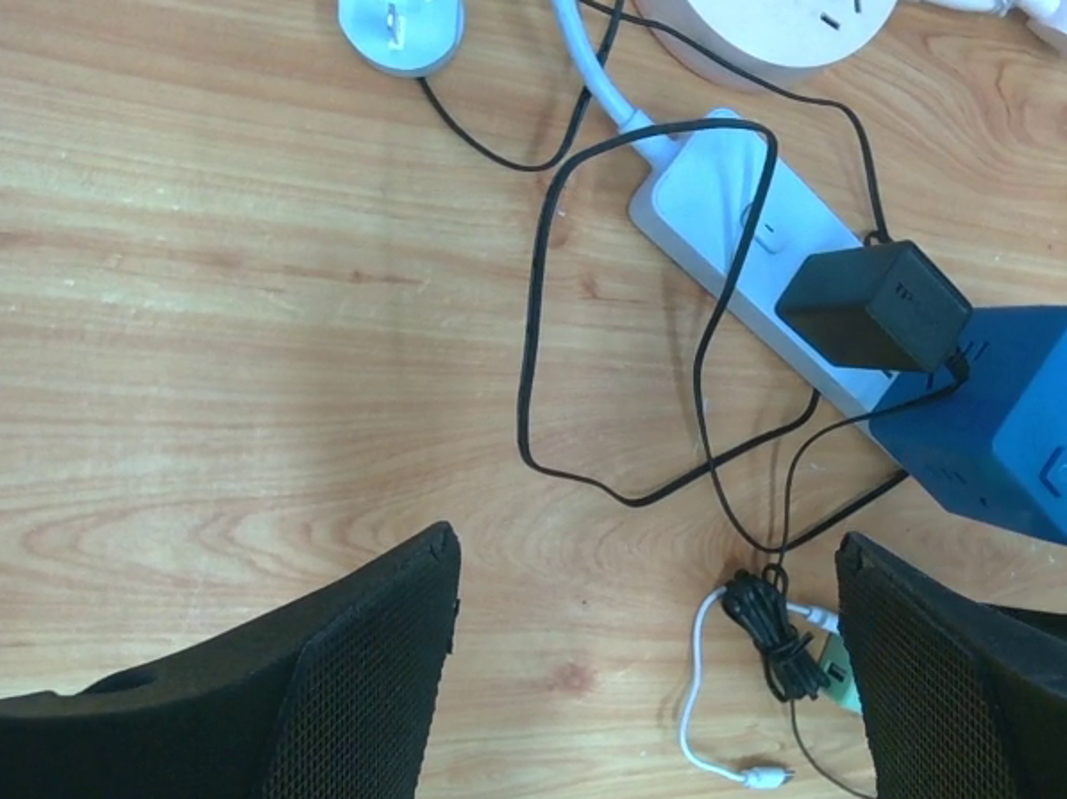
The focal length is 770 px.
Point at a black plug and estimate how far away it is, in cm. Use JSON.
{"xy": [871, 304], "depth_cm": 21.9}
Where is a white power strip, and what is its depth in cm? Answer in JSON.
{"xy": [692, 197], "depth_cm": 24.6}
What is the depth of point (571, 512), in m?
0.276
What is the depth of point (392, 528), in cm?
25.4
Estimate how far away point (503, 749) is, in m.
0.277
